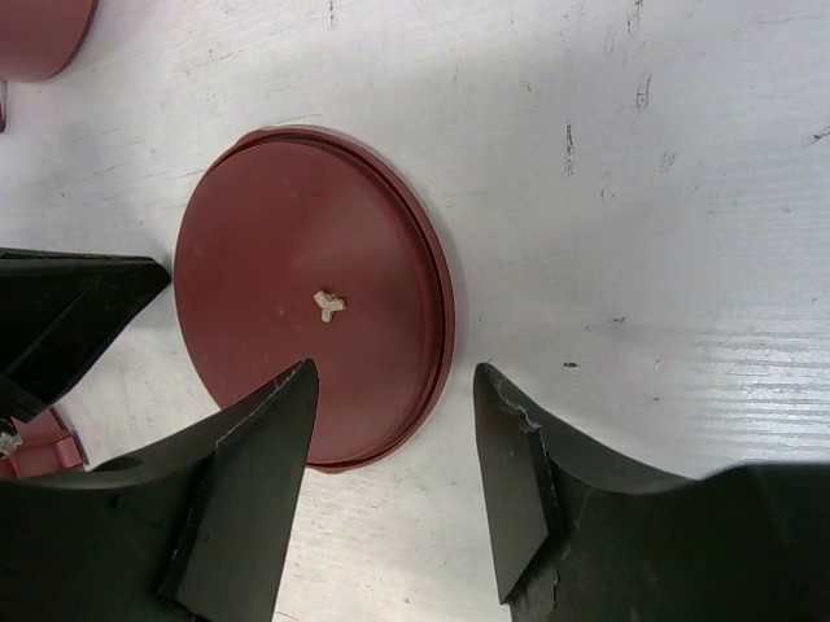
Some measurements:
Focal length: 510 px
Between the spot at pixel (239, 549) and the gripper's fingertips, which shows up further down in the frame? the spot at pixel (239, 549)
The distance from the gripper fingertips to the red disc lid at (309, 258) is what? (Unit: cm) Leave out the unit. 7.1
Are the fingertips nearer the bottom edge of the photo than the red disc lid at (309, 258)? yes
